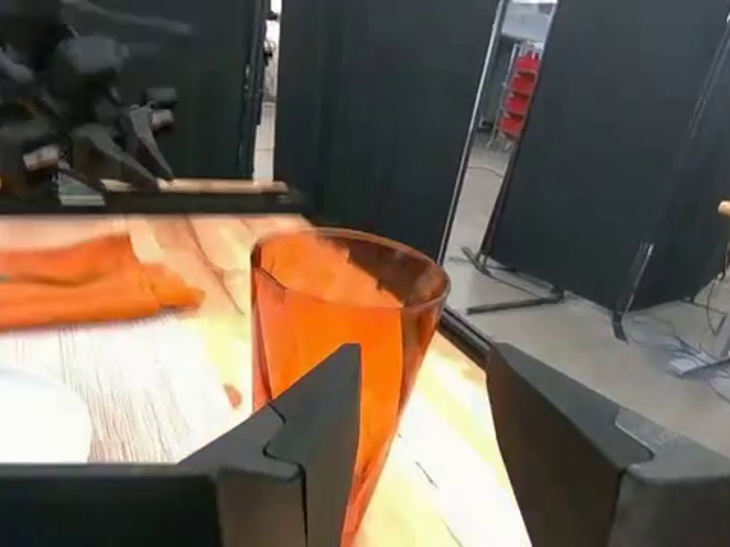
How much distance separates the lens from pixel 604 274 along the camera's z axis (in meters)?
2.642

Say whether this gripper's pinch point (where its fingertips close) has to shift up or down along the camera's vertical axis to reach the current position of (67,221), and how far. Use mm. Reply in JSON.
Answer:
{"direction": "up", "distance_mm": 85}

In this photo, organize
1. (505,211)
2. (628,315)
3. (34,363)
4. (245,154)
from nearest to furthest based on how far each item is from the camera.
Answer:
(34,363) → (245,154) → (628,315) → (505,211)

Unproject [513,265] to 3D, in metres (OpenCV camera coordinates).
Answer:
(0.928, -0.052, 3.060)

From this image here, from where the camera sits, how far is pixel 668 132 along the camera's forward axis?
2.294 meters

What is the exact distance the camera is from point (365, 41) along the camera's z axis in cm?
159.7

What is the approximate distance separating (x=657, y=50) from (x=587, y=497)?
2787mm

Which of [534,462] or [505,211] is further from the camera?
[505,211]

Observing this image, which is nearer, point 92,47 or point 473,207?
point 92,47

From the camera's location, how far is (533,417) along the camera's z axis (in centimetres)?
8.1

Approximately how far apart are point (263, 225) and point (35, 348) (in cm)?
38.4

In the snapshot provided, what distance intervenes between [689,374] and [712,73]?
53.01 inches

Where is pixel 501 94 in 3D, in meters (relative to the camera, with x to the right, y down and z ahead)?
(1.226, -1.605, 4.402)

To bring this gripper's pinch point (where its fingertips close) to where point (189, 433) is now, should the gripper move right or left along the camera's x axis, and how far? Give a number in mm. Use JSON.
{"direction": "left", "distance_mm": 129}

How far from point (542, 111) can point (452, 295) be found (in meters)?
1.153

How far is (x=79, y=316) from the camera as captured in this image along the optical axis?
412mm

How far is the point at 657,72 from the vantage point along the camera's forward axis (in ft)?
7.472

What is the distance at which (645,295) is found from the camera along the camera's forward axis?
2.686m

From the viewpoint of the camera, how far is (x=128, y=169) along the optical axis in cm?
48.1

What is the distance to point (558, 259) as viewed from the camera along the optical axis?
2.817 m

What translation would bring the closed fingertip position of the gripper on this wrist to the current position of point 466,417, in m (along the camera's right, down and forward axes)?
(0.068, 0.095, 0.279)

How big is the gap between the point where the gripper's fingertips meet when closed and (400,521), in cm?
22.0

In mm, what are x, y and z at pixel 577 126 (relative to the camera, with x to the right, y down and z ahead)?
(1133, -782, 2599)

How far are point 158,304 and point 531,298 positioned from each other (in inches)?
100.43

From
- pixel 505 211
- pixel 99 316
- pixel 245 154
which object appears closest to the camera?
pixel 99 316

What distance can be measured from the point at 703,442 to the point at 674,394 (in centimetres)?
31.0

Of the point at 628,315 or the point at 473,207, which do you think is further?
the point at 473,207
